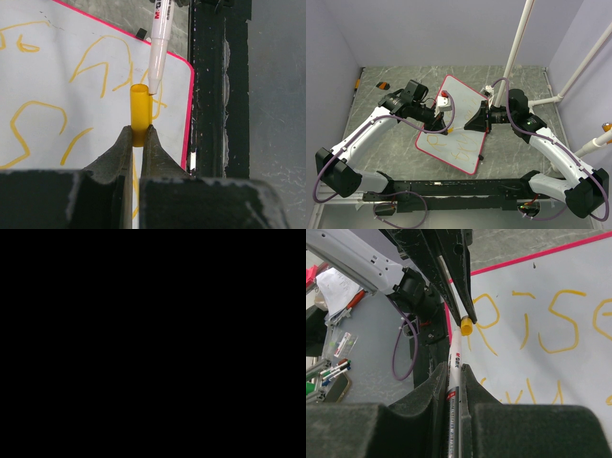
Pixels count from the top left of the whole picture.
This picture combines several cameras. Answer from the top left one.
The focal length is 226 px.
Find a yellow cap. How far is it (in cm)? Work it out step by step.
Pixel: (140, 114)
Opposite edges: (131, 115), (151, 115)
Apparent span = 151 - 131 = 20 px
Actual span: about 1.2 cm
Depth = focal length * actual span / apparent span = 226 * 1.2 / 20 = 13.6 cm
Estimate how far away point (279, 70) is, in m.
0.454
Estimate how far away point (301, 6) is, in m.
0.489
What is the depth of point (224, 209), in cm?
3.4
